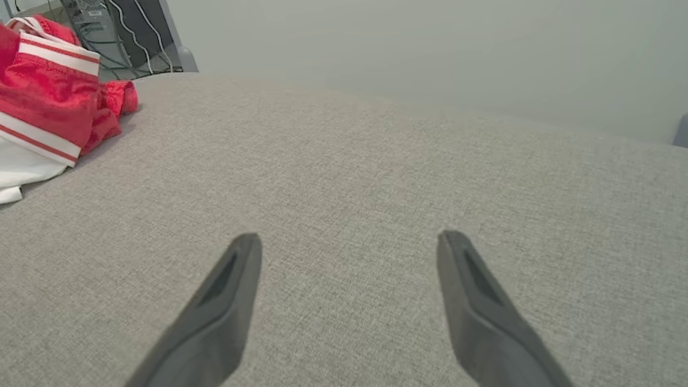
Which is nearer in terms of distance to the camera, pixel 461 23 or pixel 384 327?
pixel 384 327

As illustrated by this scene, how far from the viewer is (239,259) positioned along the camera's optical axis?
0.305 feet

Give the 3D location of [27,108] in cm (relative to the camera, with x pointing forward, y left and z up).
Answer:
(30.5, 22.7, 6.1)

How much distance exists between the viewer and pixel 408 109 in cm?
35.7

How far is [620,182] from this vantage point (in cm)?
24.7

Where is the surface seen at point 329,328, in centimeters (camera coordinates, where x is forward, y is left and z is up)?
(19.2, 0.6, -5.8)

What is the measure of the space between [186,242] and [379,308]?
12.2cm

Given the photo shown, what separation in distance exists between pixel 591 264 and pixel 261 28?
2.385ft

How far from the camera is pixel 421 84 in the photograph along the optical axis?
0.687 meters

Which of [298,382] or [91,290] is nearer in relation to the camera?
[298,382]

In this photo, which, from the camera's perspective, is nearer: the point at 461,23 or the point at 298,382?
the point at 298,382

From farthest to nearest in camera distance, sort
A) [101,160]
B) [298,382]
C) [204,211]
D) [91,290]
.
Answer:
[101,160]
[204,211]
[91,290]
[298,382]

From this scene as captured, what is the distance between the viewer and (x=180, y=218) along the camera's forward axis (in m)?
0.272

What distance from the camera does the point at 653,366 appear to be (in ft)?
0.529

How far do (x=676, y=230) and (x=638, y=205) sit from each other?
0.073 ft

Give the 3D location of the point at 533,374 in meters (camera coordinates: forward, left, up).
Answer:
(0.072, -0.031, -0.029)

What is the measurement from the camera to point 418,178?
27.4 cm

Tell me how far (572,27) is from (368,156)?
1.293ft

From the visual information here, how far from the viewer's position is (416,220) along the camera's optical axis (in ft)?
0.790

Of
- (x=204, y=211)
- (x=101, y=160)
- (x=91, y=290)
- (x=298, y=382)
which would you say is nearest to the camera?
(x=298, y=382)

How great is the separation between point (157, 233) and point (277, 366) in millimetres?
126

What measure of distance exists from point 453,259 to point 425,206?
0.504 feet

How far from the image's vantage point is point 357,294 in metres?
0.205
